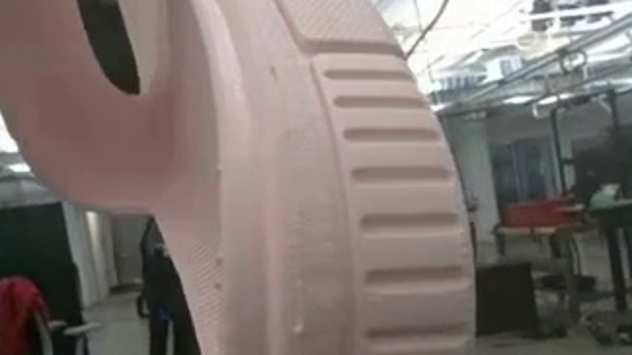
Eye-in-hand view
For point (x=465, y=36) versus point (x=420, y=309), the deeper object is point (x=465, y=36).
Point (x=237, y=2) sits 0.07 meters from the camera.
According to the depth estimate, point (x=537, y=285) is 4.59 meters from the camera.
